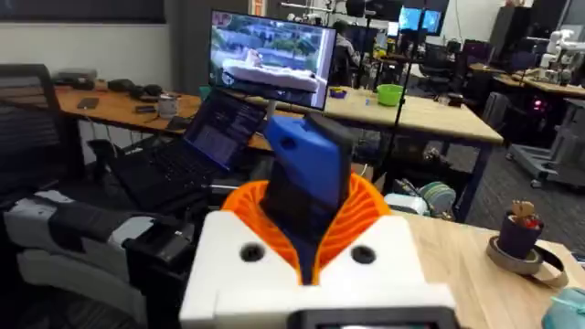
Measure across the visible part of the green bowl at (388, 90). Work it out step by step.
True size ≈ 17.1 cm
Edge pixels: (377, 95), (400, 95)
Apparent size = 400 - 377 = 23 px
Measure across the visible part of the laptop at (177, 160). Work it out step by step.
True size ≈ 42.3 cm
Edge pixels: (129, 194), (257, 105)
Apparent size = √((257 - 129)² + (194 - 105)²) = 156 px
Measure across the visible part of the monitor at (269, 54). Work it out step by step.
True size ≈ 36.5 cm
Edge pixels: (262, 97), (275, 19)
Apparent size = √((275 - 262)² + (97 - 19)²) = 79 px
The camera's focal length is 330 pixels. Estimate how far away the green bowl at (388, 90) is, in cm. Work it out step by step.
Depth = focal length × true size / apparent size = 330 × 17.1 / 23 = 245.3 cm
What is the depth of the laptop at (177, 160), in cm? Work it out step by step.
Depth = focal length × true size / apparent size = 330 × 42.3 / 156 = 89.5 cm
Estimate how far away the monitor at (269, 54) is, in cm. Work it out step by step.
Depth = focal length × true size / apparent size = 330 × 36.5 / 79 = 152.5 cm
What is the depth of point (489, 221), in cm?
247.9
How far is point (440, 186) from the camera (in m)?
1.075
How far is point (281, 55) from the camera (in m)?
1.547
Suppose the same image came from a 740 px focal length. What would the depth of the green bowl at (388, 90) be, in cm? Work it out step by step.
Depth = focal length × true size / apparent size = 740 × 17.1 / 23 = 550.2 cm
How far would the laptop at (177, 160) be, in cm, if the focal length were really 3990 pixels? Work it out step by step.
Depth = focal length × true size / apparent size = 3990 × 42.3 / 156 = 1081.9 cm
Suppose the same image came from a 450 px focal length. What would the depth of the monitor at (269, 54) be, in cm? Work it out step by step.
Depth = focal length × true size / apparent size = 450 × 36.5 / 79 = 207.9 cm
